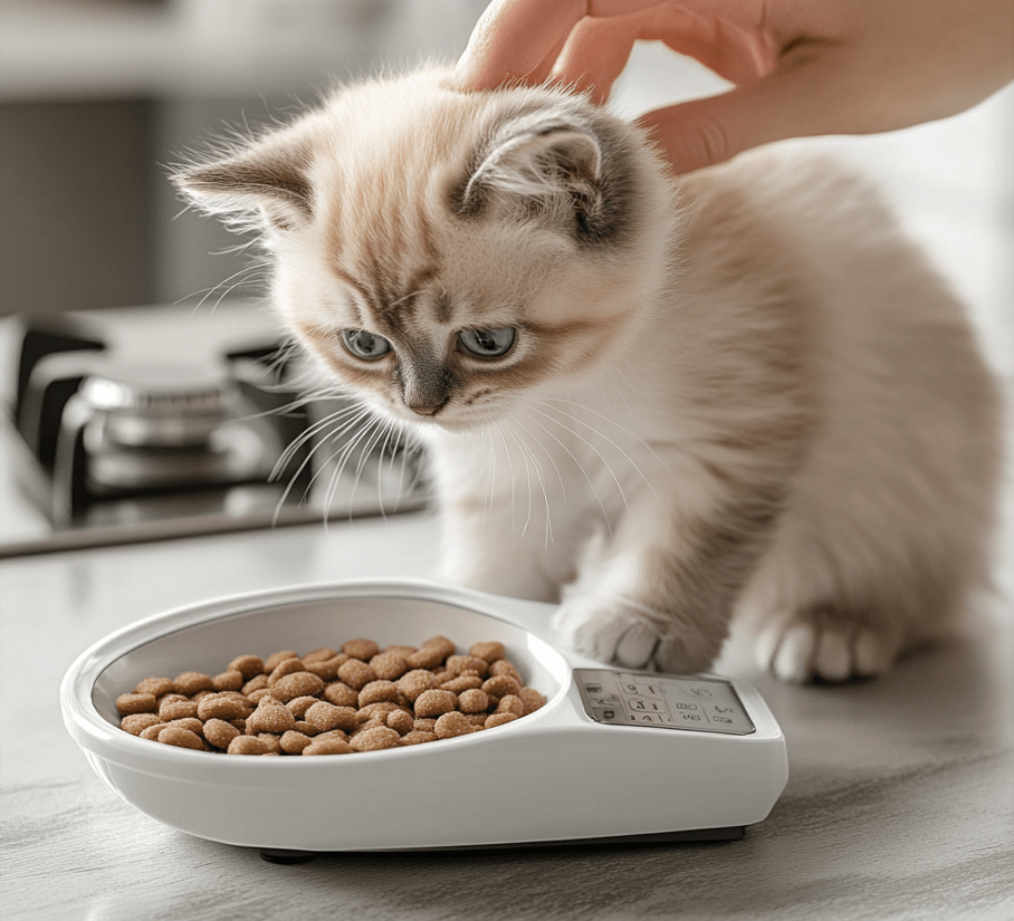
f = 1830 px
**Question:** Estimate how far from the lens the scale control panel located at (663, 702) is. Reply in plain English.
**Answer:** 53.9cm or so.

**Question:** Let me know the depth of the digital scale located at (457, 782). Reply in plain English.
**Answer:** It's about 49.8cm away.

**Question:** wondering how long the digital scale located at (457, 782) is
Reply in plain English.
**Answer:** 20.2cm, roughly.

